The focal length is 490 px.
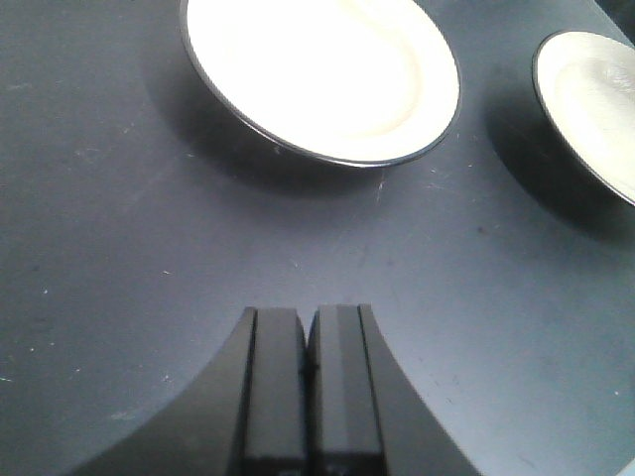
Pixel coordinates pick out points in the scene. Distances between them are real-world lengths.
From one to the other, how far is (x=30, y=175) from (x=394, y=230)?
0.254 m

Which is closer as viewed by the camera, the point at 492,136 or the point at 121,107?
the point at 121,107

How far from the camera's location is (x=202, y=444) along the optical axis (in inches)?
2.55

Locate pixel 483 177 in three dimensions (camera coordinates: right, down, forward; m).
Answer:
(0.157, -0.036, 0.435)

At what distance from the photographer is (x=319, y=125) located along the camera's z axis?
348 millimetres

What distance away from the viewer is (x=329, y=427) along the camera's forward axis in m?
0.074

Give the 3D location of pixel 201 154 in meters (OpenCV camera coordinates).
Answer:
(-0.076, -0.047, 0.363)

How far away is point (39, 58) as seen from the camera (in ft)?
1.195

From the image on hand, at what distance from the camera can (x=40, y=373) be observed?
265mm

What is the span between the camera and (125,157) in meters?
0.344

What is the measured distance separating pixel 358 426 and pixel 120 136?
0.321 m

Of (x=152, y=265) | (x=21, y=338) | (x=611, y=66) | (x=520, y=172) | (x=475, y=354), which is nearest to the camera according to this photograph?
(x=21, y=338)

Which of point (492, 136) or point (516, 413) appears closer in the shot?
point (516, 413)

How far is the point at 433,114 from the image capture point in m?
0.367

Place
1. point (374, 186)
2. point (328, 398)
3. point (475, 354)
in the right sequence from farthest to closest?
point (374, 186), point (475, 354), point (328, 398)

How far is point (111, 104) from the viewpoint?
0.362 meters

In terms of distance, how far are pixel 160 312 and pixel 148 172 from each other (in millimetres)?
102

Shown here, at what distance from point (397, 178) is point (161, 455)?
0.363 meters

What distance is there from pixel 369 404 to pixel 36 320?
254 millimetres

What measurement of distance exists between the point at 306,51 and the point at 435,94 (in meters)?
0.105

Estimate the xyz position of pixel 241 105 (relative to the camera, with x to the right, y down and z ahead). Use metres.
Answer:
(-0.041, -0.072, 0.318)

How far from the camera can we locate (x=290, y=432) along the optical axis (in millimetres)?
74

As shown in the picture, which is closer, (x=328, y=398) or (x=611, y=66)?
(x=328, y=398)
